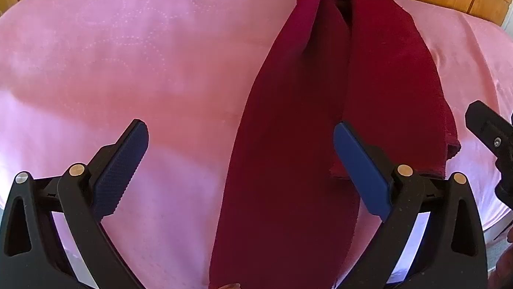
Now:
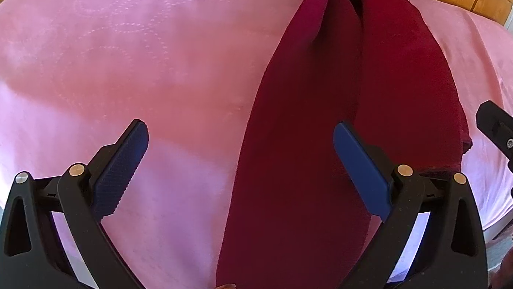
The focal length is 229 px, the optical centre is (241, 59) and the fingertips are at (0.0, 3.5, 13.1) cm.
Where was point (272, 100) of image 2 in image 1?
[263, 104]
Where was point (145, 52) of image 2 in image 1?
[145, 64]
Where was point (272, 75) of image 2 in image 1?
[262, 83]
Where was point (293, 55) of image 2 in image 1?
[285, 61]
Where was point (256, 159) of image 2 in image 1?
[247, 160]
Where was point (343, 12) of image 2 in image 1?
[332, 21]
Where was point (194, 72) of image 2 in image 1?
[191, 83]
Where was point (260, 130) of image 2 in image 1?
[252, 133]
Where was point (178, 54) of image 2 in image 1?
[176, 66]
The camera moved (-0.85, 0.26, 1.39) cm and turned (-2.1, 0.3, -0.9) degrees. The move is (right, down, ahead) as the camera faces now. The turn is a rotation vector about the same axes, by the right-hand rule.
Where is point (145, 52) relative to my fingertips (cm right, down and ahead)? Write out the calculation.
In image 1: (145, 64)
Lens distortion: small
With the camera's turn undone = (145, 64) rotated by (2.1, -0.3, 0.9) degrees = (144, 54)
Disparity in y = 54 - 52 = 2 px, too small to triangulate
Estimated depth ~ 26.0 cm
Right of the camera ~ -11.6 cm
Down from the camera ~ -0.8 cm
Offset = (right, down, depth) - fingertips = (-11.6, -0.8, 26.0) - (0.0, 3.5, 13.1) = (-11.6, -4.3, 12.9) cm
If I closed now, would that point be between the fingertips? no
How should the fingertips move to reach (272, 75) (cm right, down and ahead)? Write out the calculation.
In image 1: (262, 83)
Lens distortion: small
With the camera's turn undone = (262, 83) rotated by (2.1, -0.3, 0.9) degrees = (260, 75)
Disparity in x = 260 - 272 = -12 px
Pixels from centre = 260 - 241 = 19 px
Depth = (focal length * move right - pixels from centre * move ahead) / disparity = (229 * (-0.85) - 19 * 1.39) / (-12) = (-194.65 - 26.41) / (-12) = -221.06 / (-12) = 18.4 cm
Right of the camera = (x - centre x) * depth / focal length = (272 - 241) * 18.4 / 229 = 2.5 cm
Down from the camera = (y - centre y) * depth / focal length = (75 - 59) * 18.4 / 229 = 1.3 cm
Offset = (right, down, depth) - fingertips = (2.5, 1.3, 18.4) - (0.0, 3.5, 13.1) = (2.5, -2.2, 5.3) cm
If I closed now, would that point be between the fingertips? no
